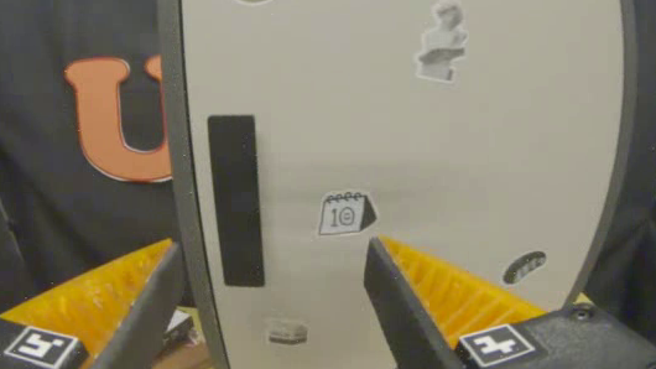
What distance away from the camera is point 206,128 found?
0.892 ft

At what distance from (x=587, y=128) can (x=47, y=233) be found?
1.046 m

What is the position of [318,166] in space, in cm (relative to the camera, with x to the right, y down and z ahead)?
(-0.7, -1.5, 28.8)

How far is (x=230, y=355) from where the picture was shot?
37.8 centimetres

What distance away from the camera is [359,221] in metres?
0.310

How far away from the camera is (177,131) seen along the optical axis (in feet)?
0.893

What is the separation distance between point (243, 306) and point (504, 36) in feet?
1.092

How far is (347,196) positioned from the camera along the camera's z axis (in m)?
0.300

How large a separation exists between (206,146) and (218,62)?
71mm

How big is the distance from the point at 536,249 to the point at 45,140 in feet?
2.993

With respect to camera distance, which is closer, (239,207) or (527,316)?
(527,316)

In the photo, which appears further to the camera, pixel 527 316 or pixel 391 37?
pixel 391 37

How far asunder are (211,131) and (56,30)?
694mm

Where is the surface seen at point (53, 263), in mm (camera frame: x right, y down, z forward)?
(-667, 282, 829)

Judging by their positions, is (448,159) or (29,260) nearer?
(448,159)

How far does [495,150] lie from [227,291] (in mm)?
258

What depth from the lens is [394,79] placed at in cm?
26.5

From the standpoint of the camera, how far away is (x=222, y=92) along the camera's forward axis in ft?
0.858

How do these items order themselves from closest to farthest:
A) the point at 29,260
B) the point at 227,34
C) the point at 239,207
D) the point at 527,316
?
the point at 527,316, the point at 227,34, the point at 239,207, the point at 29,260

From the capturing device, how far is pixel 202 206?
29.9 cm

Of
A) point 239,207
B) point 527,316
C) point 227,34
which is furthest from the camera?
point 239,207

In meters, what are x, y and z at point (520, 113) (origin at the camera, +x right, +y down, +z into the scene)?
(0.152, -0.053, 0.282)

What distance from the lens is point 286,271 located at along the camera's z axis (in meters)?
0.328
